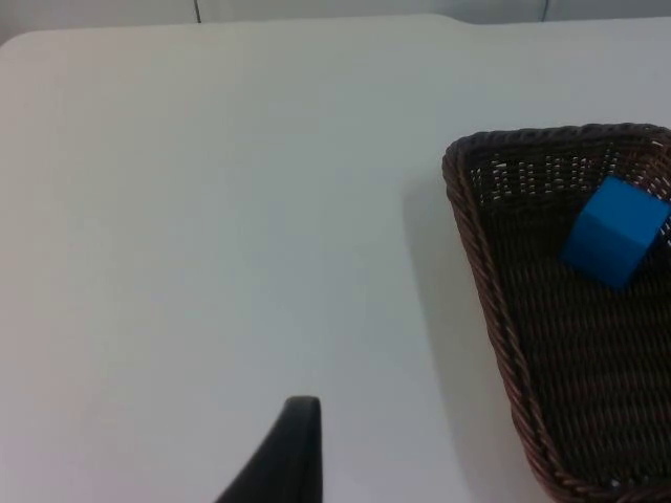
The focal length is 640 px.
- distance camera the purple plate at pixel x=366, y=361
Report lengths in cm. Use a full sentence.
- I can't spot any purple plate.
- In this picture, how far from the camera is the point at x=464, y=224? Report lengths in cm. Use a full sentence.
- The picture puts the point at x=464, y=224 at a depth of 44.6cm.
- Find the basket. Give the pixel, then the depth in cm.
- x=493, y=263, 42.0cm
